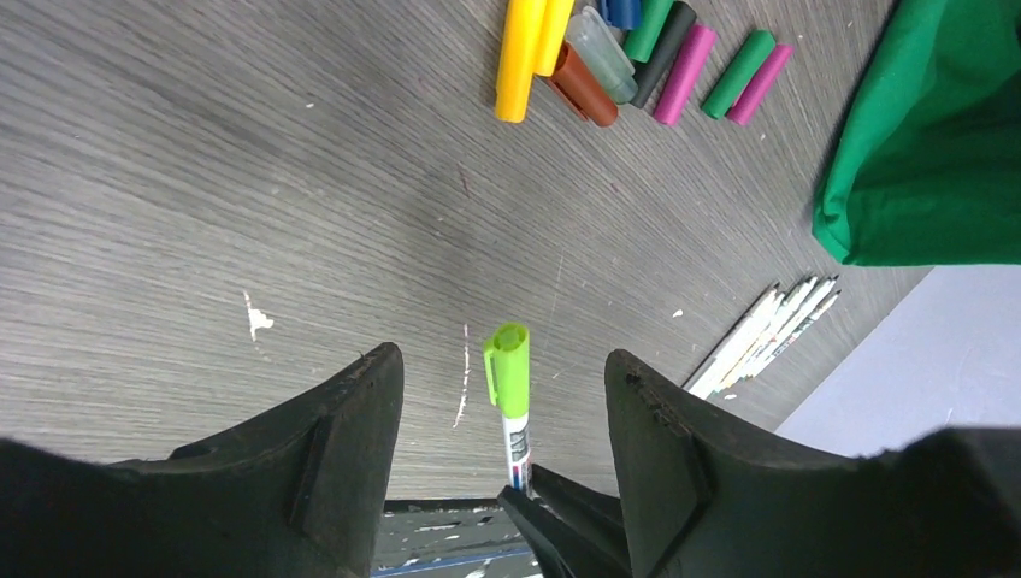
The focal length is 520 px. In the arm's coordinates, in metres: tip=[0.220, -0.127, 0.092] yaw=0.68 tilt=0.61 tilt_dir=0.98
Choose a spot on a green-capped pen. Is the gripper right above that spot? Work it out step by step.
Green-capped pen: at (505, 348)
Where the gripper would land: (389, 227)
Offset right in the image ≈ 0.004 m
Offset up in the image ≈ -0.005 m
Image right, in the arm's axes = (cos(yaw), sin(yaw)) = (cos(0.68), sin(0.68)) = (0.778, 0.629)
Image up, in the arm's axes = (-sin(yaw), cos(yaw)) = (-0.629, 0.778)
Move = offset right × image right + offset up × image up = 0.004 × (0.778, 0.629) + (-0.005) × (-0.629, 0.778) = (0.006, -0.001) m
Goal = tip + move = (0.220, -0.127) + (0.006, -0.001) = (0.226, -0.128) m
Distance to move = √(0.006² + (-0.001)²) = 0.006 m
Lined up (within 0.02 m)? 0.006 < 0.02, so yes
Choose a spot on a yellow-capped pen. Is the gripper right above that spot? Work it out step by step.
Yellow-capped pen: at (515, 81)
Where the gripper would land: (389, 227)
Offset right in the image ≈ 0.047 m
Offset up in the image ≈ 0.051 m
Image right, in the arm's axes = (cos(yaw), sin(yaw)) = (cos(0.68), sin(0.68)) = (0.778, 0.629)
Image up, in the arm's axes = (-sin(yaw), cos(yaw)) = (-0.629, 0.778)
Move = offset right × image right + offset up × image up = 0.047 × (0.778, 0.629) + 0.051 × (-0.629, 0.778) = (0.004, 0.069) m
Goal = tip + move = (0.220, -0.127) + (0.004, 0.069) = (0.224, -0.058) m
Distance to move = √(0.004² + 0.069²) = 0.069 m
Lined up (within 0.02 m)? 0.069 ≥ 0.02, so no
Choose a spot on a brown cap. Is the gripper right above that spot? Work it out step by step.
Brown cap: at (572, 81)
Where the gripper would land: (389, 227)
Offset right in the image ≈ 0.074 m
Offset up in the image ≈ 0.046 m
Image right, in the arm's axes = (cos(yaw), sin(yaw)) = (cos(0.68), sin(0.68)) = (0.778, 0.629)
Image up, in the arm's axes = (-sin(yaw), cos(yaw)) = (-0.629, 0.778)
Move = offset right × image right + offset up × image up = 0.074 × (0.778, 0.629) + 0.046 × (-0.629, 0.778) = (0.029, 0.082) m
Goal = tip + move = (0.220, -0.127) + (0.029, 0.082) = (0.249, -0.045) m
Distance to move = √(0.029² + 0.082²) = 0.087 m
Lined up (within 0.02 m)? 0.087 ≥ 0.02, so no
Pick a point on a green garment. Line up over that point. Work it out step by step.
Green garment: at (920, 195)
Where the gripper would land: (389, 227)
Offset right in the image ≈ 0.353 m
Offset up in the image ≈ -0.068 m, ignoring height (the point only appears above the landing spot because of the viewpoint)
Image right, in the arm's axes = (cos(yaw), sin(yaw)) = (cos(0.68), sin(0.68)) = (0.778, 0.629)
Image up, in the arm's axes = (-sin(yaw), cos(yaw)) = (-0.629, 0.778)
Move = offset right × image right + offset up × image up = 0.353 × (0.778, 0.629) + (-0.068) × (-0.629, 0.778) = (0.317, 0.169) m
Goal = tip + move = (0.220, -0.127) + (0.317, 0.169) = (0.537, 0.042) m
Distance to move = √(0.317² + 0.169²) = 0.359 m
Lined up to begin with (within 0.02 m)? 0.359 ≥ 0.02, so no
